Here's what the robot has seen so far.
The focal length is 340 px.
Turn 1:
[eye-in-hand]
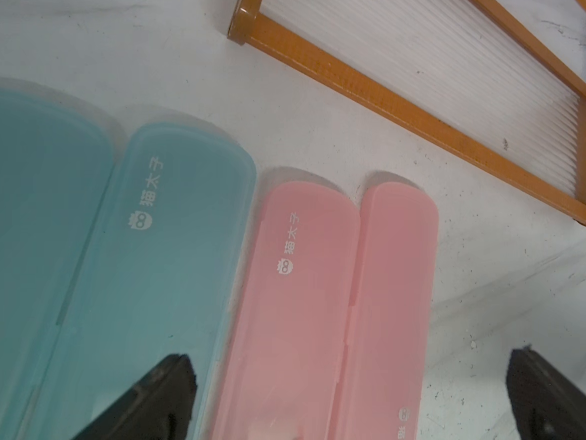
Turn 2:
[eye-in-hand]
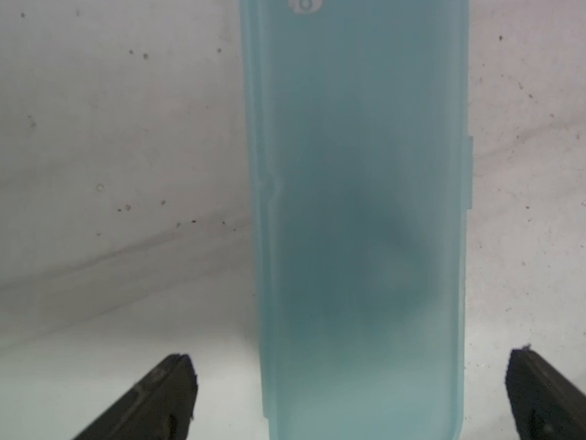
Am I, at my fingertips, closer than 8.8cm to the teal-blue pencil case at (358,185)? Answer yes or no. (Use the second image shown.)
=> Yes
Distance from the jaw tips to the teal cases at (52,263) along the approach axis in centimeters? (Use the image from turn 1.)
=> About 6.1cm
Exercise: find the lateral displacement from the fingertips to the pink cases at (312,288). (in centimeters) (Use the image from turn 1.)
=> Left 1.7cm
